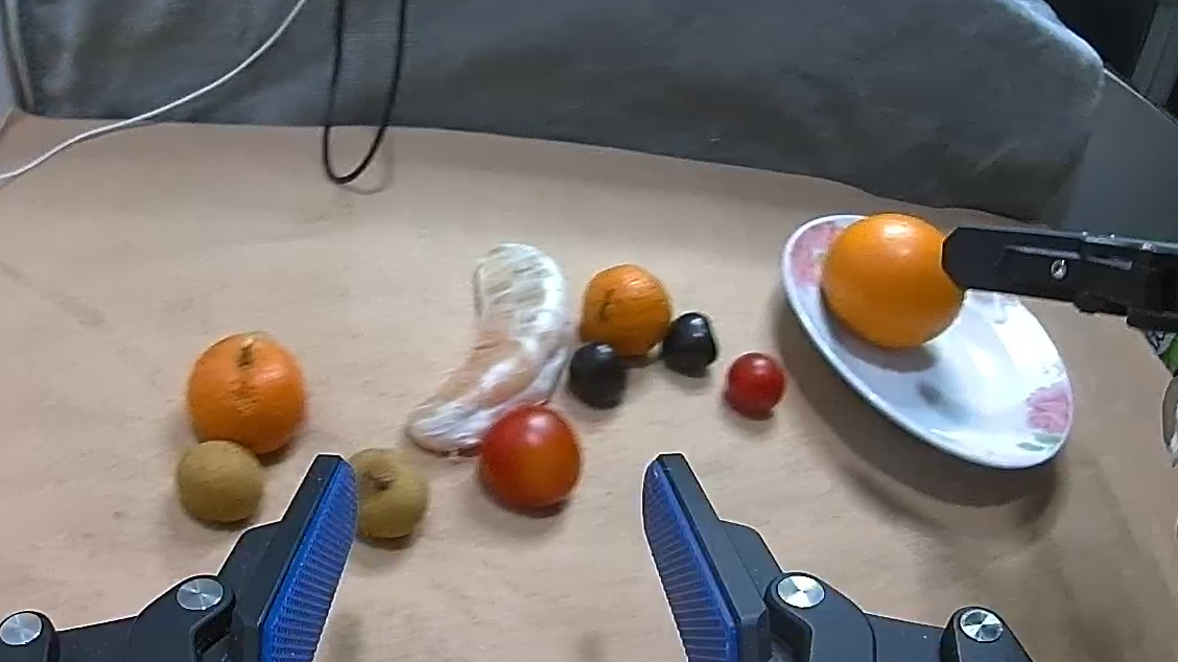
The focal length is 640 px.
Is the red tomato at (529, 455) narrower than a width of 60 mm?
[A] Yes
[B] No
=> [A]
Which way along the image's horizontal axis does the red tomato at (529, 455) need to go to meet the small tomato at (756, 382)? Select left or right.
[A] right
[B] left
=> [A]
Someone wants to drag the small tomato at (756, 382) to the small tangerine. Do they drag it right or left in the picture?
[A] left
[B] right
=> [A]
